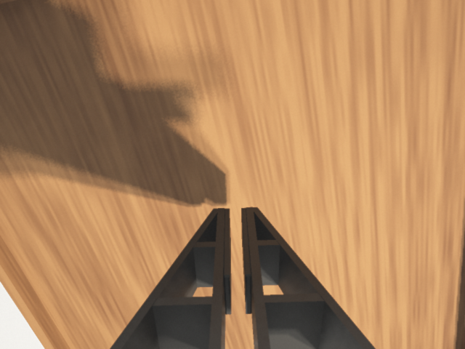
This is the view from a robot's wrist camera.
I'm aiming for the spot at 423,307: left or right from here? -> Right.
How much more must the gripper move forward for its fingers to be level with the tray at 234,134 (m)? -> Around 0.015 m.
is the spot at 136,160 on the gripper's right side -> No.
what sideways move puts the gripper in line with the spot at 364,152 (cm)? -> Right by 4.4 cm.
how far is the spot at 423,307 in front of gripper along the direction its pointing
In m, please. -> Around 0.015 m.
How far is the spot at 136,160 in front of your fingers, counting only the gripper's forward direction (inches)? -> Around 0.6 in.
